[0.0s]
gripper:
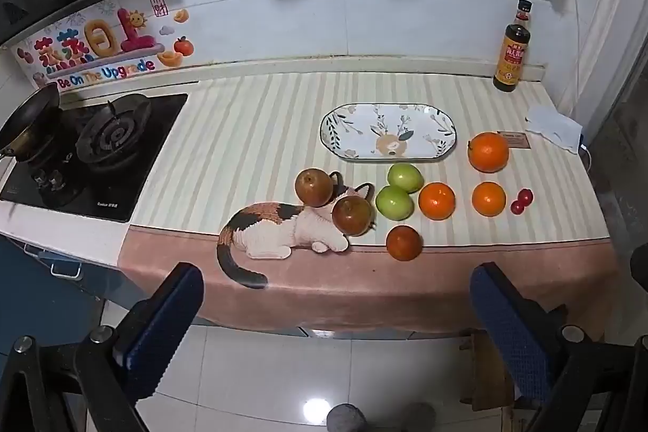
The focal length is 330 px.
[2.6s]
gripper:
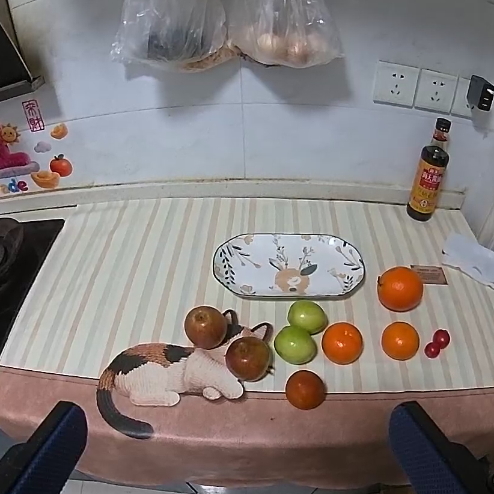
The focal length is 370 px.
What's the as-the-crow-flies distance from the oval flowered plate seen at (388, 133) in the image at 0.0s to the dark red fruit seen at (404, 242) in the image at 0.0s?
0.265 m.
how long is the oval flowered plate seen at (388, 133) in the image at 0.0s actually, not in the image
0.282 m.
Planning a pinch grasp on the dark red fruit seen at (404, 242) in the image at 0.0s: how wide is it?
0.058 m.
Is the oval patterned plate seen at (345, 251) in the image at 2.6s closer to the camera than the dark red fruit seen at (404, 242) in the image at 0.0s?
Nope.
